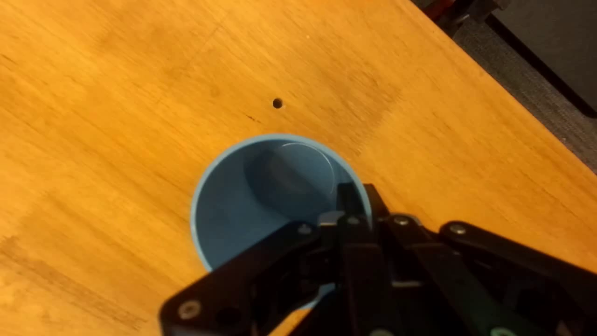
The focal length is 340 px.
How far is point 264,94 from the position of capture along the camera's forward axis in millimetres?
318

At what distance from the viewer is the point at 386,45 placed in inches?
13.05

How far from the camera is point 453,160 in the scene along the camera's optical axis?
350 mm

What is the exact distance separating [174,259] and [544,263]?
0.955 ft

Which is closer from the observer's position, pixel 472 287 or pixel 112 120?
pixel 472 287

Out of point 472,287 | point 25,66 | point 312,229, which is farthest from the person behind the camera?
point 25,66

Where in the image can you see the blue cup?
(233, 210)

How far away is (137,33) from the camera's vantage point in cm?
29.9

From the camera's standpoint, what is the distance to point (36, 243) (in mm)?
298

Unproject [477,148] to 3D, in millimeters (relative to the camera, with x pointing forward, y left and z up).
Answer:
(353, -183, 21)

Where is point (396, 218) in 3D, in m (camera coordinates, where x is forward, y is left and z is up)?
(0.131, -0.037, -0.019)

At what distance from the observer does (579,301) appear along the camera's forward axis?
90 mm

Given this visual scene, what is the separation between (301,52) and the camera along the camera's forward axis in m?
0.320

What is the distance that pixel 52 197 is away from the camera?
0.297m

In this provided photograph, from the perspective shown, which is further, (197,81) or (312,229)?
(197,81)

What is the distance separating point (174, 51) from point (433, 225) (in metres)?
0.301

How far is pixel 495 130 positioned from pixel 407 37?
0.134 meters

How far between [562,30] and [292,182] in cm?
34.8
